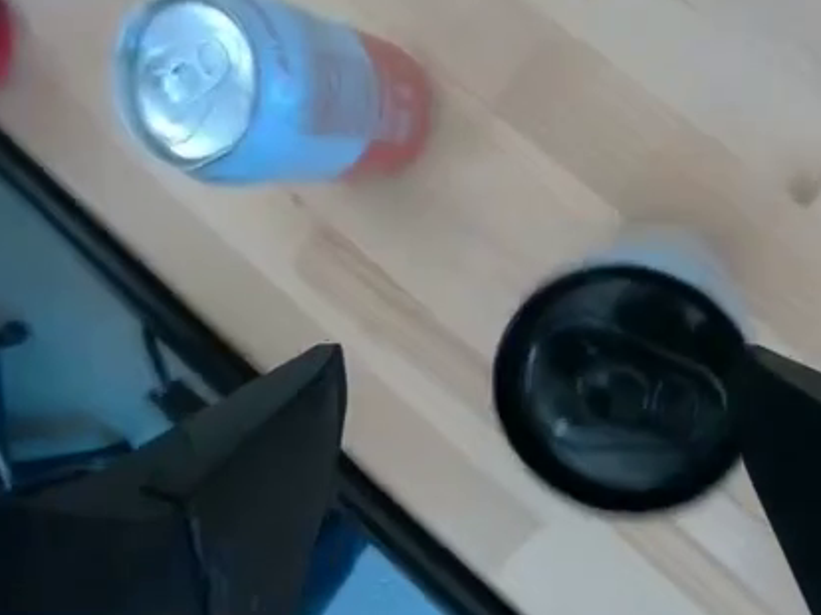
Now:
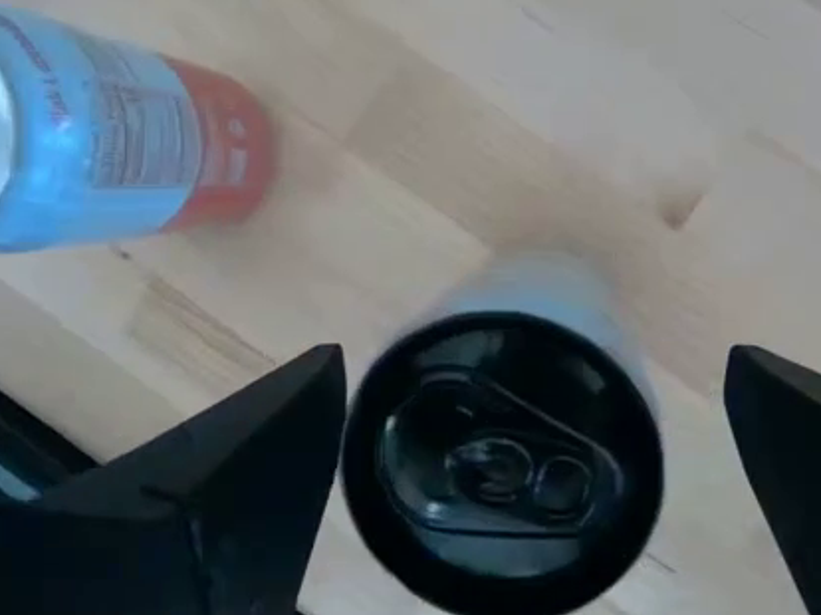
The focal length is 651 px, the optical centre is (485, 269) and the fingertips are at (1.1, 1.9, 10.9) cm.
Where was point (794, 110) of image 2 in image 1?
out of view
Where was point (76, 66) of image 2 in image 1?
[298, 39]
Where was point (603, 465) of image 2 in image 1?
[712, 389]
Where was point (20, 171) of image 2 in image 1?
[254, 121]
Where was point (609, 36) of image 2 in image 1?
[750, 16]
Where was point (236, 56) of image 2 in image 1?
[399, 23]
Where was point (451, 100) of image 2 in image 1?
[593, 72]
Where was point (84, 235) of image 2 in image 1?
[288, 176]
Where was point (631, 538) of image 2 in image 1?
[727, 451]
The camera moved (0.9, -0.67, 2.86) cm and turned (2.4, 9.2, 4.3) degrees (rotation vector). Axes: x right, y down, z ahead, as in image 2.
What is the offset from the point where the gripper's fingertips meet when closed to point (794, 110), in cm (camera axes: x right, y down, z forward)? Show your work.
Same point in image 1: out of view, so can't triangulate
Depth ~ 23.9 cm
Right of the camera = (x - centre x) * depth / focal length = (794 - 485) * 23.9 / 651 = 11.3 cm
Down from the camera = (y - centre y) * depth / focal length = (110 - 269) * 23.9 / 651 = -5.8 cm
From the fingertips = (right, down, depth) - fingertips = (11.3, -5.8, 23.9) - (1.1, 1.9, 10.9) = (10.2, -7.7, 13.0) cm
Between the fingers? no
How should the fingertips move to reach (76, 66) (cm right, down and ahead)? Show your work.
Same point in image 1: (298, 39)
Lens distortion: small
With the camera's turn undone = (298, 39) rotated by (-2.4, -9.2, -4.3) degrees = (165, 75)
Shift in x = 165 - 76 = 89 px
Pixels from centre = 165 - 485 = -320 px
Depth = (focal length * move right - pixels from centre * move ahead) / shift = (651 * 0.9 - (-320) * 2.86) / 89 = (585.9 - (-915.2)) / 89 = 1501.1 / 89 = 16.9 cm
Right of the camera ~ -10.8 cm
Down from the camera ~ -5.3 cm
From the fingertips = (right, down, depth) - fingertips = (-10.8, -5.3, 16.9) - (1.1, 1.9, 10.9) = (-11.9, -7.2, 6.0) cm
Between the fingers? no
